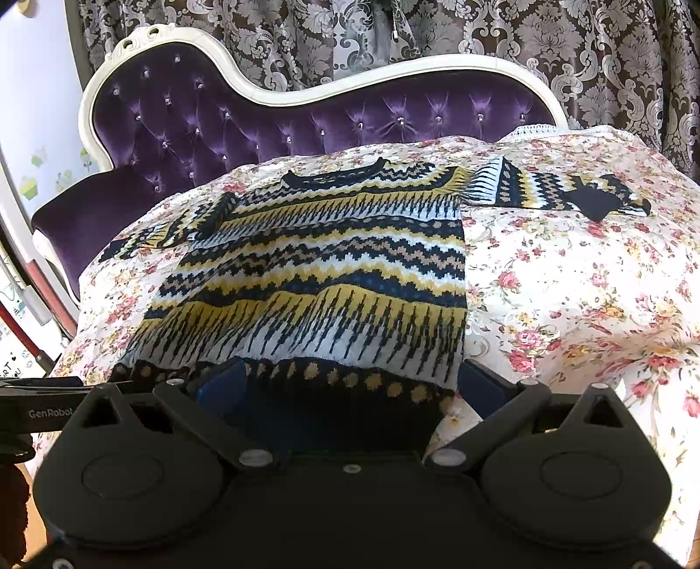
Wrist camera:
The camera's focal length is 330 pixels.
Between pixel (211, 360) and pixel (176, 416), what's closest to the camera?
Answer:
pixel (176, 416)
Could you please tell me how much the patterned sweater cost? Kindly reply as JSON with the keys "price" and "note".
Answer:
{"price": null, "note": "The price can't be told from the photo."}
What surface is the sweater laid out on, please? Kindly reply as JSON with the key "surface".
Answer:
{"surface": "a bed with a floral cover"}
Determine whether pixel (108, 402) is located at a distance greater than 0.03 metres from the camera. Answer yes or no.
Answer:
yes
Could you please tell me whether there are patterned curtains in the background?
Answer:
Yes, there are.
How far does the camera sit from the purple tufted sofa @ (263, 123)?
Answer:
0.727 metres
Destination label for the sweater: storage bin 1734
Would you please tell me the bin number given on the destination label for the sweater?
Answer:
The sweater should go to storage bin 1734.
